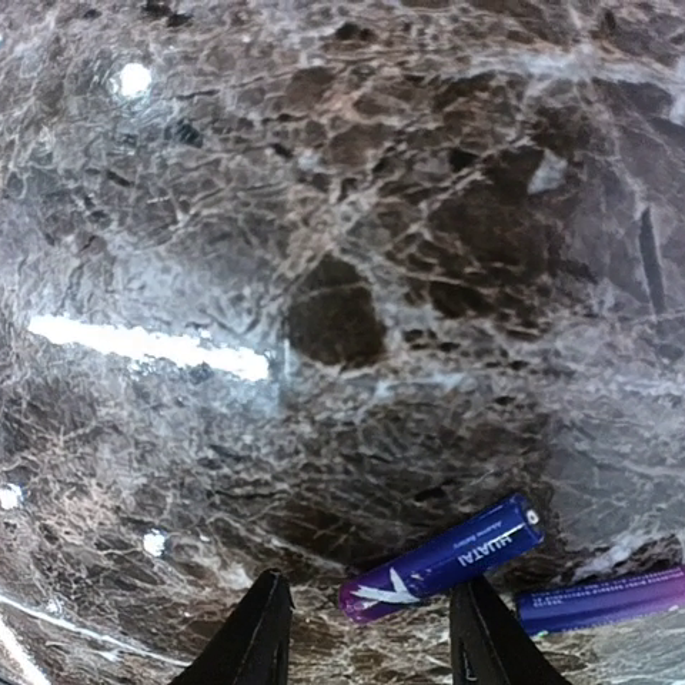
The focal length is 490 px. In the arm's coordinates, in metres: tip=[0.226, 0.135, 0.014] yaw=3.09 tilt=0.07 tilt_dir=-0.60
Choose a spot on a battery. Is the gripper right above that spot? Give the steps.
Battery: pixel (505, 531)
Where the gripper would land: (371, 591)
Gap right in the image ≈ 0.024 m
Gap up in the image ≈ 0.021 m
Image right, in the arm's axes = (cos(yaw), sin(yaw)) = (cos(3.09), sin(3.09)) = (-0.999, 0.052)
Image up, in the arm's axes = (-sin(yaw), cos(yaw)) = (-0.052, -0.999)
Move = gap right × image right + gap up × image up = 0.024 × (-0.999, 0.052) + 0.021 × (-0.052, -0.999) = (-0.025, -0.020) m
New position = tip + move = (0.226, 0.135) + (-0.025, -0.020) = (0.201, 0.115) m
Length of the move = √((-0.025)² + (-0.020)²) = 0.032 m
Lined up (within 0.02 m)? 0.032 ≥ 0.02, so no
